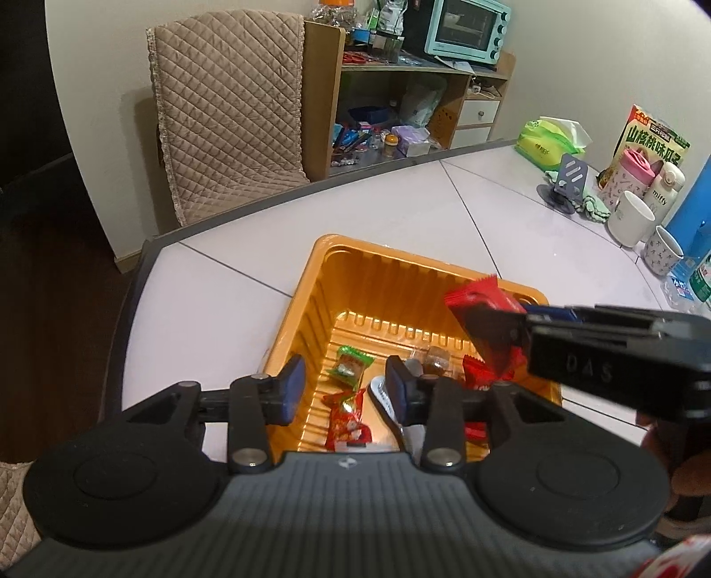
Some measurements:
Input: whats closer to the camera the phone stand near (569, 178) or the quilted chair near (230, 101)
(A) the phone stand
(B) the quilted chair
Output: A
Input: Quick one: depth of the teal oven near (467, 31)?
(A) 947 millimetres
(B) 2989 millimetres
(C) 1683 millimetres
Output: A
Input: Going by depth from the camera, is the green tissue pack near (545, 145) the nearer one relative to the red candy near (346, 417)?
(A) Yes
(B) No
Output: B
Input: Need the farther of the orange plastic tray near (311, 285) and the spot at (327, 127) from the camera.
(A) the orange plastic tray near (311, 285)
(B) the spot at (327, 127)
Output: B
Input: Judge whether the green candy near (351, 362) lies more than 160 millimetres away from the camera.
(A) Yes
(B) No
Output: A
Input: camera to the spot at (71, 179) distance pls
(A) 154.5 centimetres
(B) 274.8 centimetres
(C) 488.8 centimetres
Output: A
